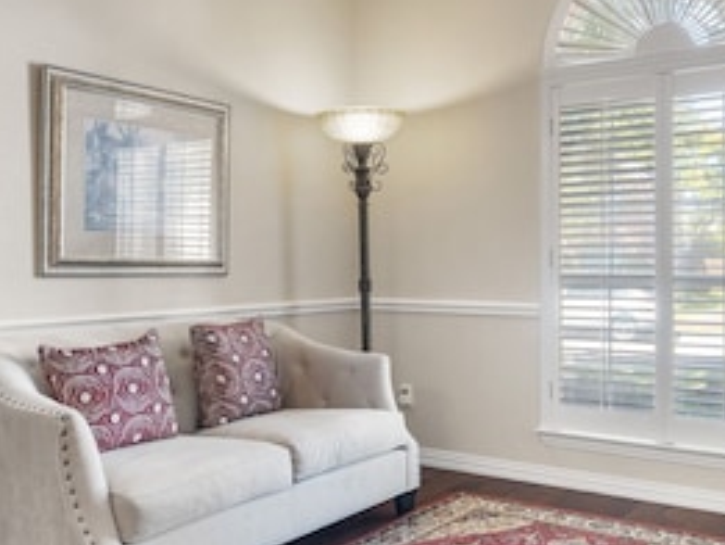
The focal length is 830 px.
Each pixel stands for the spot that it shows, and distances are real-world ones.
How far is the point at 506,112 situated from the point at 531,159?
0.29 meters

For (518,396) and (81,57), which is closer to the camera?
(81,57)

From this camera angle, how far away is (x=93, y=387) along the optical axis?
2.96 meters

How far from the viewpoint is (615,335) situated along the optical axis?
3.88m

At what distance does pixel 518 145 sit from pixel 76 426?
2.57 metres

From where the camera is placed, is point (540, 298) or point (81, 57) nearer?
point (81, 57)

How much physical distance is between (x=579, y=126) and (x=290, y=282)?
1.68 m

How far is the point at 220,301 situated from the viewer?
4030 millimetres

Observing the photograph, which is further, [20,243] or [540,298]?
[540,298]

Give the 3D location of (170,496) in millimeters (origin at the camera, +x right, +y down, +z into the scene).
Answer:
(-566, 672, 2575)

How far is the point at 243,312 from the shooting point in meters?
4.14

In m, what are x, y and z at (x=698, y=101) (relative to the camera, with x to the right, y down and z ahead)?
(1.52, -0.77, 3.61)

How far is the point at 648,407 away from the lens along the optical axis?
3.80 m

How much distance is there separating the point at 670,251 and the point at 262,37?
2266 mm

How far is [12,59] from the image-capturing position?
3.21 meters

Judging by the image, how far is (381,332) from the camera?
186 inches

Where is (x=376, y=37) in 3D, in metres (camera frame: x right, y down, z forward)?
(0.09, -1.34, 4.72)

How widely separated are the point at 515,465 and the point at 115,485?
2.28 m

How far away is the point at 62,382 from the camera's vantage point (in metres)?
2.93

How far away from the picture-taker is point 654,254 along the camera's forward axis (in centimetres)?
374

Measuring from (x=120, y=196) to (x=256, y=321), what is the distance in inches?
31.9
